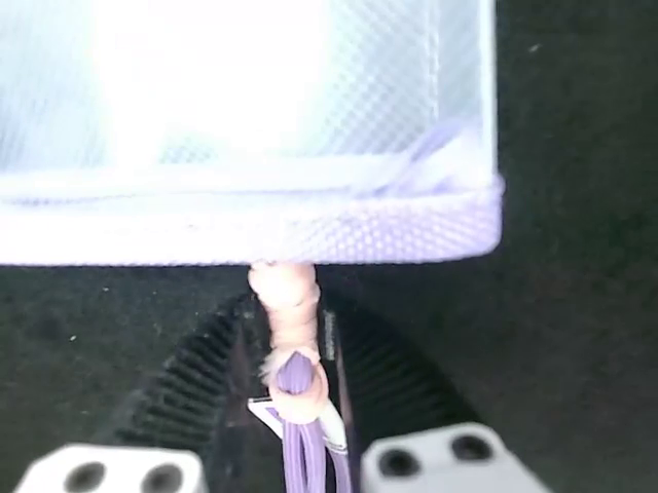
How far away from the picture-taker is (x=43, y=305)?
13.8 cm

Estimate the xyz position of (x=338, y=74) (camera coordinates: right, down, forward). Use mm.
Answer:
(4, -40, 111)

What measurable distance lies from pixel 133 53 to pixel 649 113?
125mm

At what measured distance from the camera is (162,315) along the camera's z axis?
0.139 metres

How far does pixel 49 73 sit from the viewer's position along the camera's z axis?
0.112 metres

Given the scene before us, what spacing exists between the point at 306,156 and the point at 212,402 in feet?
0.206

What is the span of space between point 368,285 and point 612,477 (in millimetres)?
115

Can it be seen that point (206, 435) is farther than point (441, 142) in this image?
No

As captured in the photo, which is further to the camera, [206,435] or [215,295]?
[215,295]

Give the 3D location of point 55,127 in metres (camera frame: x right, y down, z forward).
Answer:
(-0.067, -0.028, 0.117)

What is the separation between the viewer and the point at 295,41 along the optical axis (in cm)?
10.8

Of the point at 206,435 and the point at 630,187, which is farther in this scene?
the point at 630,187

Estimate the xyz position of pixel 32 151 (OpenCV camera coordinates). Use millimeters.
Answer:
(-74, -23, 119)

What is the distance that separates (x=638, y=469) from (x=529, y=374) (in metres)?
0.063

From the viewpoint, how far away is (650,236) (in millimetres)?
126

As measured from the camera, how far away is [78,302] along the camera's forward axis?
0.452 feet

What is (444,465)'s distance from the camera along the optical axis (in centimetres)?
7.3

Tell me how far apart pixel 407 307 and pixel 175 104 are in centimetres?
8.4

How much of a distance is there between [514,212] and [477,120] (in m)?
0.027

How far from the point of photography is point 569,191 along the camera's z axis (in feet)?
0.398

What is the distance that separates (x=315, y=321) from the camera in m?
0.117
